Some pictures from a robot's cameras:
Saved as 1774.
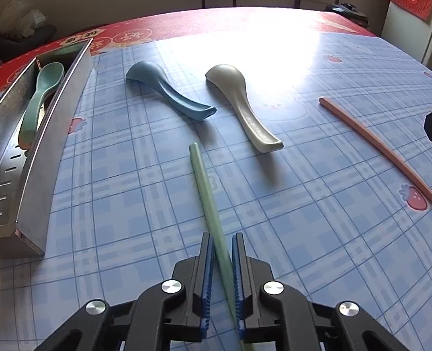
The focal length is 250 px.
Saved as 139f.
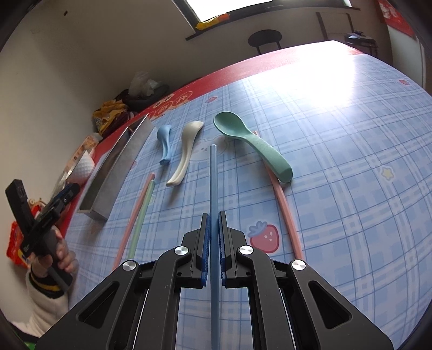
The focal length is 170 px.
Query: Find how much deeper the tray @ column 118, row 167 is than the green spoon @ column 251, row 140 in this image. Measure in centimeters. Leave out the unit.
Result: 12.7
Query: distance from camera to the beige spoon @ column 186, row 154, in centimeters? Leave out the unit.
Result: 23.9
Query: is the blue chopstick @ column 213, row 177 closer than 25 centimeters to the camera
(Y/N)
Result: Y
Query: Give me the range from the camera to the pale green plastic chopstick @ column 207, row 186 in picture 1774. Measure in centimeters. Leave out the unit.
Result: 15.5
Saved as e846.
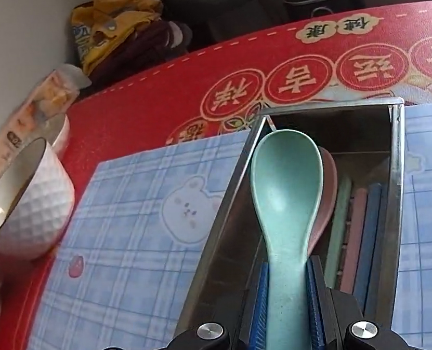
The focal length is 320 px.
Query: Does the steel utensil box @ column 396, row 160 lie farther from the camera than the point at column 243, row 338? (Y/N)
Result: Y
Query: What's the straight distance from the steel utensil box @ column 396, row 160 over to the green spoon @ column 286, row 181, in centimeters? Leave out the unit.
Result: 5.6
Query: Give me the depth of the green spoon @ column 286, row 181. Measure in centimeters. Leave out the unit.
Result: 15.4
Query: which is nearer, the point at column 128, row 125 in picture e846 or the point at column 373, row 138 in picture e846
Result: point at column 373, row 138 in picture e846
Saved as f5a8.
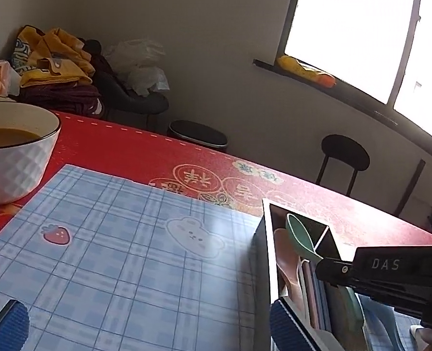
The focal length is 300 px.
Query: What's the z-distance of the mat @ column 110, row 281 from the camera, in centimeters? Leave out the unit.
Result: 21.1
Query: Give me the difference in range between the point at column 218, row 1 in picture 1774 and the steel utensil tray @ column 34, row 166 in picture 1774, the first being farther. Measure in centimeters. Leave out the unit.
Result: 92.0
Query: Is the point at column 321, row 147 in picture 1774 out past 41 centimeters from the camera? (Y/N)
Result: N
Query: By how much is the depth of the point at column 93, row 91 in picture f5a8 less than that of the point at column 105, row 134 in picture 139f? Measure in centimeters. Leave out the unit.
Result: 11.2
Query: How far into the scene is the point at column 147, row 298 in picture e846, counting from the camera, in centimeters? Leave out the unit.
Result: 21.6
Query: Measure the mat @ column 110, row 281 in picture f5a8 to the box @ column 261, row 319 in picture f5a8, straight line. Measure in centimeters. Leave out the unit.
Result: 12.1
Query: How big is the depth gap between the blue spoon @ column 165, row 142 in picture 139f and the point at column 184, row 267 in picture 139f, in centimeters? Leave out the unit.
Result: 22.4
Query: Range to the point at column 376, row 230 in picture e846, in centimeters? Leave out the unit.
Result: 15.9
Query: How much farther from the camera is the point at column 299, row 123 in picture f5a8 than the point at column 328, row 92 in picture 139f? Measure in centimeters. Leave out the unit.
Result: 108.8
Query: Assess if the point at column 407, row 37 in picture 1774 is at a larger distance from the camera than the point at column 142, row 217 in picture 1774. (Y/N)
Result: Y
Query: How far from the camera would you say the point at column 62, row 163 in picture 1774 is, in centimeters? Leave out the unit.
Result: 17.2
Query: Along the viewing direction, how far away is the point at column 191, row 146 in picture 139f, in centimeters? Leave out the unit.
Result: 24.3
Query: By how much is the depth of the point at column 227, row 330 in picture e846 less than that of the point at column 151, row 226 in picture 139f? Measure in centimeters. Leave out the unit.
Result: 11.1
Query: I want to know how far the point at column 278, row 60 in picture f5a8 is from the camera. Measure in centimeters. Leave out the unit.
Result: 119.3
